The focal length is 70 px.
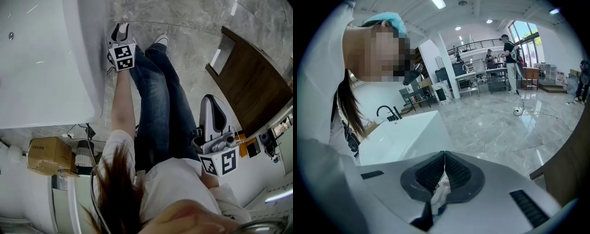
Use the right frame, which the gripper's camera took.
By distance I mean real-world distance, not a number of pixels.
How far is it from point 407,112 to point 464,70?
341.7 cm

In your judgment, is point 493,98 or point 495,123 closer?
point 495,123

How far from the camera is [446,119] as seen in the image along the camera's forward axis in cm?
157.3

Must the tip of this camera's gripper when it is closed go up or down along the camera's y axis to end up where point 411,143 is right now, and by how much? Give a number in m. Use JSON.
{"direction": "down", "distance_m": 0.094}

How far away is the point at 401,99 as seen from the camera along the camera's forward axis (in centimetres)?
413.9

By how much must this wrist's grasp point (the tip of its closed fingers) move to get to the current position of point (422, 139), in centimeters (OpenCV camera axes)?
(-13.7, 8.5, 31.1)

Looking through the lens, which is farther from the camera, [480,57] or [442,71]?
[480,57]

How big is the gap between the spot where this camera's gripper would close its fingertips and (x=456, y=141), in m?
0.94

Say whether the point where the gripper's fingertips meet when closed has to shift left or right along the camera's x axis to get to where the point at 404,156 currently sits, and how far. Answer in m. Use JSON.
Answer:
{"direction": "left", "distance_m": 0.194}

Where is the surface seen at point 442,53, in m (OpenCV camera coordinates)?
(-0.087, -2.268, 1.904)

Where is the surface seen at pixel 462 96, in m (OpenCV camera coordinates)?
(0.713, -0.847, 2.675)

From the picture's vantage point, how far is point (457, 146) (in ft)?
2.96

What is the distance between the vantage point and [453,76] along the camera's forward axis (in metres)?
2.27

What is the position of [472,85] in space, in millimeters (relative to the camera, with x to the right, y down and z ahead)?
(1181, -1359, 2620)

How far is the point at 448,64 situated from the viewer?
2088 mm

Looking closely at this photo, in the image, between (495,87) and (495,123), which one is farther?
(495,87)

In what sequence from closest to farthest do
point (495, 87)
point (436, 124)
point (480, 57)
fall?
point (436, 124)
point (495, 87)
point (480, 57)

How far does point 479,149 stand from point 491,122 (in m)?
0.54

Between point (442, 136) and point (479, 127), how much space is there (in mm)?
701

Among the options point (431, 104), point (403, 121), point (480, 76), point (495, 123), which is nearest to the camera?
point (403, 121)

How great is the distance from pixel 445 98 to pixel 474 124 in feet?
5.19

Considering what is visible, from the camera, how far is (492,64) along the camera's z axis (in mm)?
2415

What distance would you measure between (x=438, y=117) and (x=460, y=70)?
8.353 ft

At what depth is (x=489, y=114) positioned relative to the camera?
1.23 meters

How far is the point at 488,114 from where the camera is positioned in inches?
48.54

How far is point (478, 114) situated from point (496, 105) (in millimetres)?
528

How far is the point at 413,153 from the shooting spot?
0.34 meters
